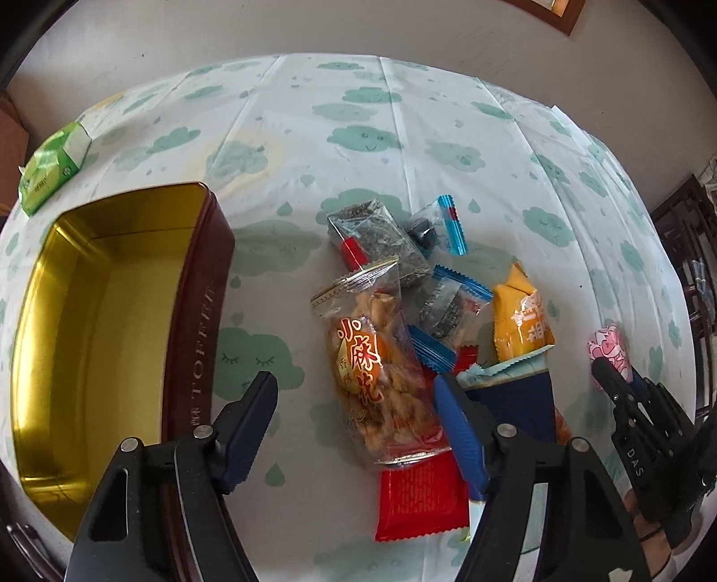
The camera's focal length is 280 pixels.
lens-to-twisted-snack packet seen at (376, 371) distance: 11.5cm.
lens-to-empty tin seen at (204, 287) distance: 13.0cm.
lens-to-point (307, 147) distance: 21.3cm.
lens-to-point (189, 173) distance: 19.5cm.
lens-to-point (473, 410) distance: 8.2cm.
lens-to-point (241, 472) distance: 6.7cm.
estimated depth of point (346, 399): 12.8cm.
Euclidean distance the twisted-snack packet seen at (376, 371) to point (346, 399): 2.5cm.
